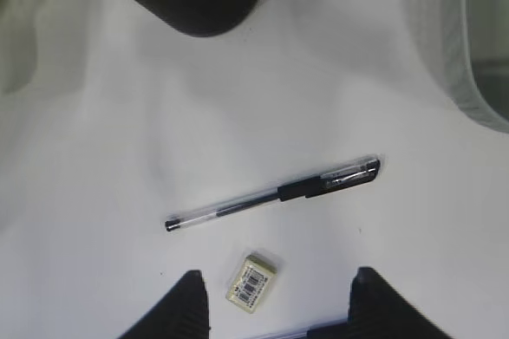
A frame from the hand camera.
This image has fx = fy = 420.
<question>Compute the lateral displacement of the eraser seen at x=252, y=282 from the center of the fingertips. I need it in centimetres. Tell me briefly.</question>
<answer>1.3 cm to the left to line up with the eraser seen at x=252, y=282.</answer>
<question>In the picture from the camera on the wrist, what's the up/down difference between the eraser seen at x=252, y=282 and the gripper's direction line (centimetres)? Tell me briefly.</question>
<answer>That's 9.9 cm down, gripper frame.</answer>
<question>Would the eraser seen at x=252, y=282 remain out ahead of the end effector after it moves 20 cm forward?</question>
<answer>Nope</answer>
